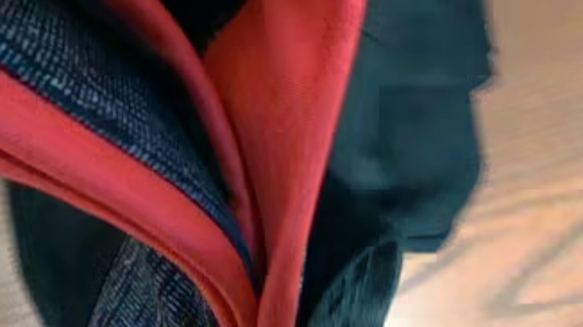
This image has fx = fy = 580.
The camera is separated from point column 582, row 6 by 11.9 in.
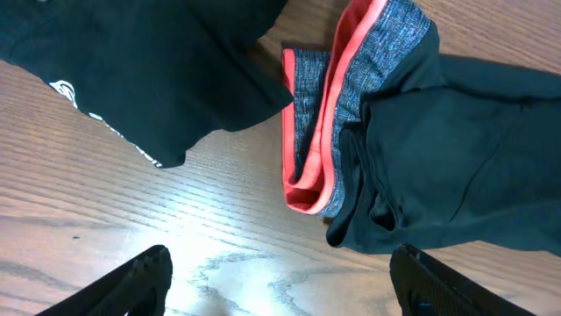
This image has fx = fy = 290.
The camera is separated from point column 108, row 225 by 10.1 in.
